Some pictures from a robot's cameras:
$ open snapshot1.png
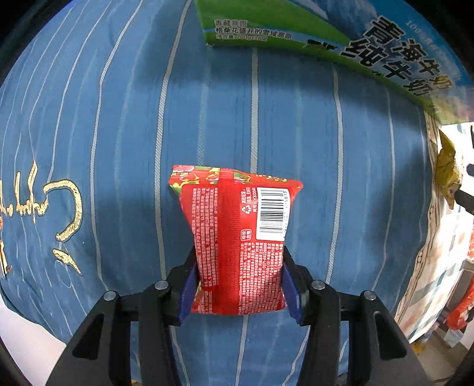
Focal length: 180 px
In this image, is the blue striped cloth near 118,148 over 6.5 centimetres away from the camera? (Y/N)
Y
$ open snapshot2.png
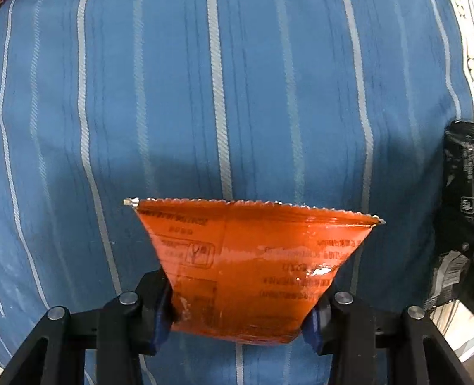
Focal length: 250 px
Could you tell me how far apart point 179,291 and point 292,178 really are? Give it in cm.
10.8 centimetres
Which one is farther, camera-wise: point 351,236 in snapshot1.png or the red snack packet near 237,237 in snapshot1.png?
point 351,236 in snapshot1.png
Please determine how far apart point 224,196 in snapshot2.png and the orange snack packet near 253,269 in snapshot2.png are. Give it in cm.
9.3 centimetres
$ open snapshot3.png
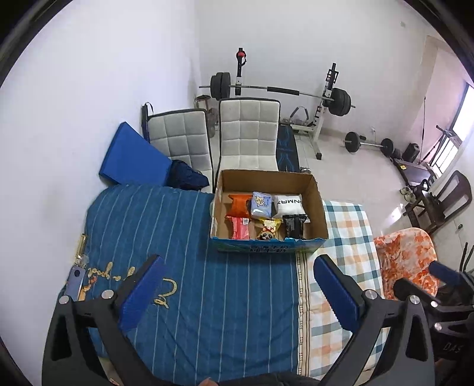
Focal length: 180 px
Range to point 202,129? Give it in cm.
99.6 centimetres
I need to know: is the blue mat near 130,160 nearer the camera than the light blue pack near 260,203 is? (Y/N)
N
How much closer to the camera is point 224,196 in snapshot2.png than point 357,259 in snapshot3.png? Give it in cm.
37.1 centimetres
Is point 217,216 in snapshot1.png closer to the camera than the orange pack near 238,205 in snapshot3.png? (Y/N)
Y
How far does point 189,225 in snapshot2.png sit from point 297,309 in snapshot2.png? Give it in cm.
4.3 centimetres
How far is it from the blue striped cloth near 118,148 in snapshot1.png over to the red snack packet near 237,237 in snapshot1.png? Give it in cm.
13.4 centimetres
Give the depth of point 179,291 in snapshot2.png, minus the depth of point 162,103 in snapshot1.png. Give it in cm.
-5.5 centimetres
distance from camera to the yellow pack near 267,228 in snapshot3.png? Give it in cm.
54.1 centimetres
